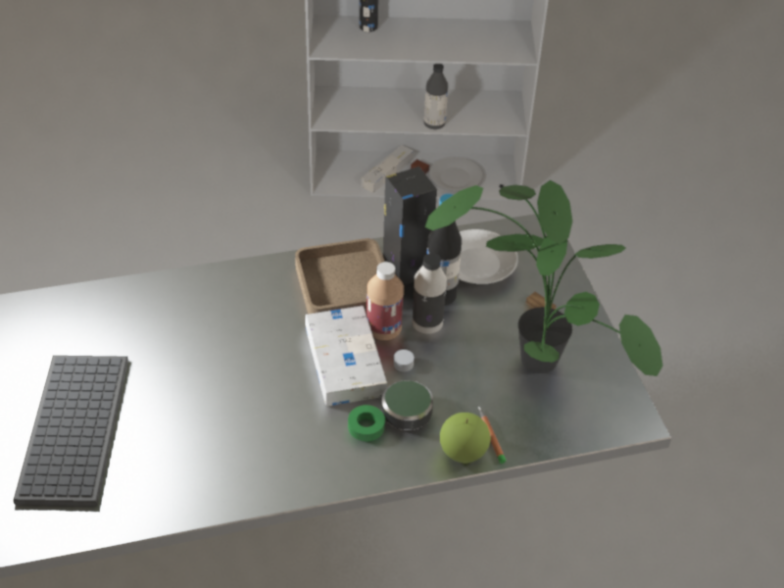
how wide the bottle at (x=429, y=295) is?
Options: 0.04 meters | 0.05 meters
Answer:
0.05 meters
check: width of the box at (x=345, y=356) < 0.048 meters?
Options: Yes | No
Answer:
No
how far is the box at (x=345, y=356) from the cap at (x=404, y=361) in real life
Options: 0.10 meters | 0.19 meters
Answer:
0.10 meters
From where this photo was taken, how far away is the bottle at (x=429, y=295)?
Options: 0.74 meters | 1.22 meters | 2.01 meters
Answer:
2.01 meters
